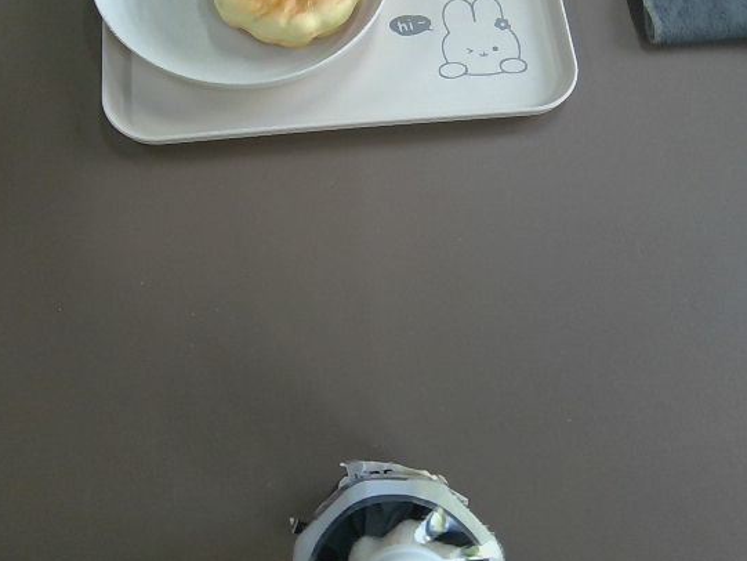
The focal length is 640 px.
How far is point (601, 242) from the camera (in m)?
0.399
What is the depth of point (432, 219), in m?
0.400
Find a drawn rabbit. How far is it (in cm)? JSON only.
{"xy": [479, 46], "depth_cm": 43.7}
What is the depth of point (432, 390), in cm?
36.9
